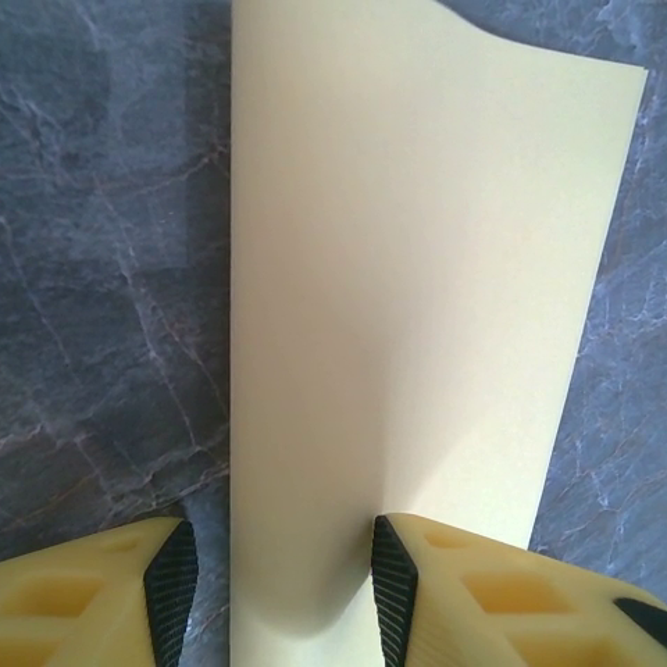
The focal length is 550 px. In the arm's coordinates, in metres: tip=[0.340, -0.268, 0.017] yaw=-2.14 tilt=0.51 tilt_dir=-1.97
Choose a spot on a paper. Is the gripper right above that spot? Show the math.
Paper: pixel (428, 163)
Where the gripper would land: (274, 530)
Offset right in the picture ≈ 0.030 m
Offset up in the picture ≈ 0.059 m
Picture right, in the arm's axes = (cos(yaw), sin(yaw)) = (cos(-2.14), sin(-2.14)) = (-0.539, -0.842)
Picture up, in the arm's axes = (-sin(yaw), cos(yaw)) = (0.842, -0.539)
Move = offset right * picture right + offset up * picture up = 0.030 * (-0.539, -0.842) + 0.059 * (0.842, -0.539) = (0.034, -0.057) m
Target = tip + move = (0.340, -0.268) + (0.034, -0.057) = (0.374, -0.325) m
Length of the move = sqrt(0.034^2 + (-0.057)^2) = 0.066 m
Lined up (within 0.02 m)? 0.066 >= 0.02, so no
